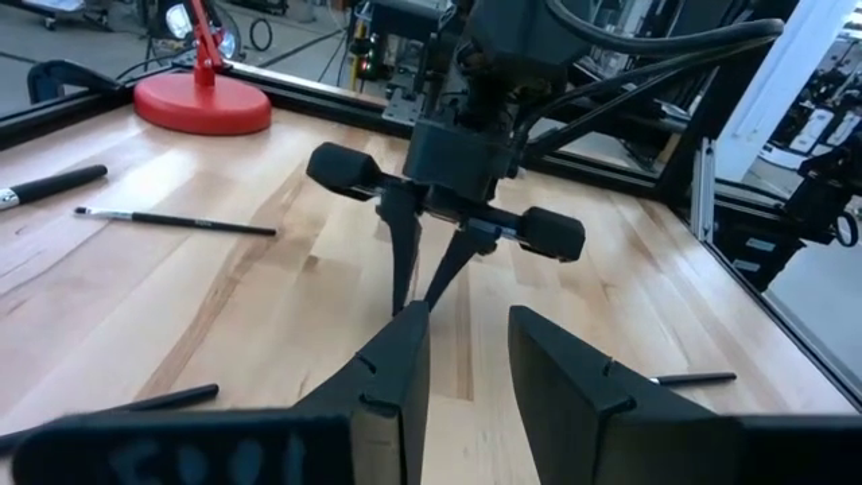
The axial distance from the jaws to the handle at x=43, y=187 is 21.8 cm.
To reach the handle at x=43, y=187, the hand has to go left.
